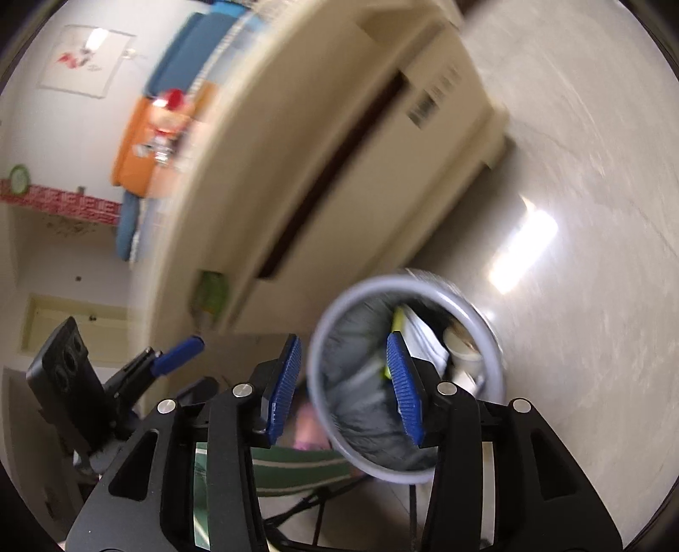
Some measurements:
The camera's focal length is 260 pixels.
Order the point at column 398, row 251 and the point at column 154, row 169 by distance to the camera: which is closest? -> point at column 398, row 251
Distance of the point at column 162, row 408 from the lens in mm? Digits only. -> 60
From where this photo was taken, how far away is the point at column 369, row 288 in mm? Digits only. -> 284
quick check: the point at column 425, row 220 or the point at column 421, row 80 closer to cam? -> point at column 421, row 80
Taking depth into account, what's the distance between the point at column 398, row 251 and the point at column 162, row 408 in mm? Digits only. -> 432
In the actual world, the point at column 425, row 220 is how far from the point at column 421, row 80 in mm? Digits only. -> 241
camera to the point at column 282, row 267 distance pls
Use mm. Digits only. -> 349
Measure how far the point at column 282, row 267 and the point at column 154, row 169 are from each other. Use mm. Digits only. -> 1859
